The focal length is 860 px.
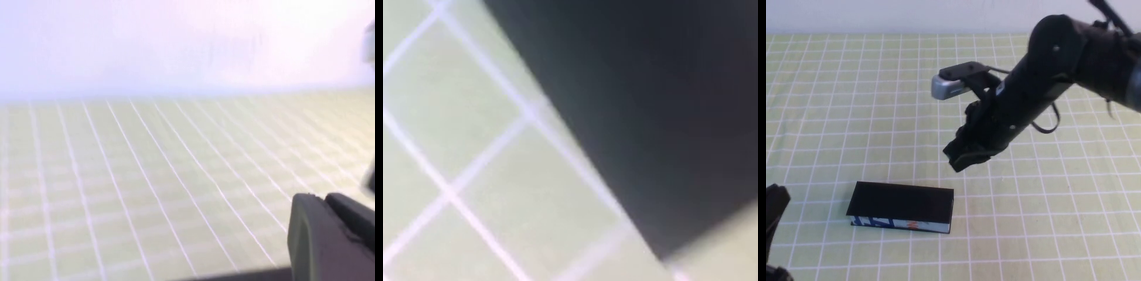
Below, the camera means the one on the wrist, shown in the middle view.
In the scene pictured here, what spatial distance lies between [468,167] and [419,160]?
0.73 inches

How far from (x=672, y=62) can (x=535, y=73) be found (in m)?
0.038

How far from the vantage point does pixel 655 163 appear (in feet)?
0.755

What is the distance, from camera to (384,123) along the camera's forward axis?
0.961 feet

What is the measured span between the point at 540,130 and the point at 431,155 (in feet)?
0.132

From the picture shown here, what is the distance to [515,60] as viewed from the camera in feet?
0.909

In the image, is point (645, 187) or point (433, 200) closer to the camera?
point (645, 187)

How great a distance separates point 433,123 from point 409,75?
1.9cm

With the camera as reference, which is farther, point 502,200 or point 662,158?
point 502,200

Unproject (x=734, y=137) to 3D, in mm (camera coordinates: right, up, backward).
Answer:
(42, 1, -224)

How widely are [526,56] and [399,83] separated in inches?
2.75

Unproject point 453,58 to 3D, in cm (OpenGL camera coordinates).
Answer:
(-3.9, 2.7, -28.4)

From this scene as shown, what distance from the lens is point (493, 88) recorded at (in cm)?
28.0

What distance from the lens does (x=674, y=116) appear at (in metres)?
0.228

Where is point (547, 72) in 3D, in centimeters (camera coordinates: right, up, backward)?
(-0.6, 1.9, -23.7)

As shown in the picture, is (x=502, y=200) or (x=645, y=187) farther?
(x=502, y=200)

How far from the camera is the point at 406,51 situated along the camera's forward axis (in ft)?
0.947

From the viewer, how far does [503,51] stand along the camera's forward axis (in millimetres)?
278

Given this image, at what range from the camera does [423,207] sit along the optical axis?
0.291 metres

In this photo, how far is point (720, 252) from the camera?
26.4 centimetres

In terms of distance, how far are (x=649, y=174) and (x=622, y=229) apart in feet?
0.150
